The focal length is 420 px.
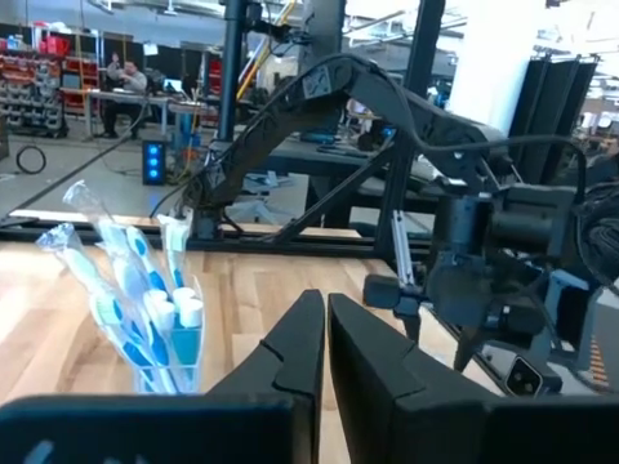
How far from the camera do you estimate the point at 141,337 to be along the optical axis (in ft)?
1.056

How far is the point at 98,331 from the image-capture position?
1.636ft

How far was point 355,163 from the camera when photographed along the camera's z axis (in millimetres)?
1163

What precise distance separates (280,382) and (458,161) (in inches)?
15.62

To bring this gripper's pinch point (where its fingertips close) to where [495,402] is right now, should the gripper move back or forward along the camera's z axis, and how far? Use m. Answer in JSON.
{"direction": "back", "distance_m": 0.072}

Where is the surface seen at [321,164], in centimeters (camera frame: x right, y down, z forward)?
(3.2, -18.4, 114.9)

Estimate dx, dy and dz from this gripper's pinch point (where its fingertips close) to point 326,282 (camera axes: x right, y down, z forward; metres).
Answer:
(0.025, 0.068, 0.615)

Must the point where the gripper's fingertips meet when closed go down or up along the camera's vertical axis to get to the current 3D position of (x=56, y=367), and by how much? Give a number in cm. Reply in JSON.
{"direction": "down", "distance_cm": 12.6}

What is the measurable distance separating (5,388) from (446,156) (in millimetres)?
494

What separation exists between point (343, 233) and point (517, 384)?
554 millimetres

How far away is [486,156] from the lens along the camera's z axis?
40.9 centimetres

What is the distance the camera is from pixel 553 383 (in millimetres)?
455

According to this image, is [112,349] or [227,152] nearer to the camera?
[112,349]

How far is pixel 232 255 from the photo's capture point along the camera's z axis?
0.771 metres

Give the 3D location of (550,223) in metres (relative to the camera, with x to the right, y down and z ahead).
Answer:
(0.210, -0.007, 0.375)

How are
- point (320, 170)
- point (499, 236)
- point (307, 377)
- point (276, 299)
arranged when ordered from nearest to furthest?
point (307, 377)
point (499, 236)
point (276, 299)
point (320, 170)

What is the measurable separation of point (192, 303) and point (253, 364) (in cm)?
36.5

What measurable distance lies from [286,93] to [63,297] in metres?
0.422

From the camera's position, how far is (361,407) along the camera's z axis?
0.077m

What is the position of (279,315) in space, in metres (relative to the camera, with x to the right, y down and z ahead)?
(-0.045, 0.121, 0.606)

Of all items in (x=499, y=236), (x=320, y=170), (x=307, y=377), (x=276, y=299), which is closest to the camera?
(x=307, y=377)

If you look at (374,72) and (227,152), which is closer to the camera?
(374,72)

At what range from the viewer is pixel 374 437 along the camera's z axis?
70mm

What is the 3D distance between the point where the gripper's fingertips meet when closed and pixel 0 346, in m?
0.499

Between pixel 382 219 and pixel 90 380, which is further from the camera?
pixel 382 219

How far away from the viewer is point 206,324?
558 millimetres

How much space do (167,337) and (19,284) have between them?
360 mm
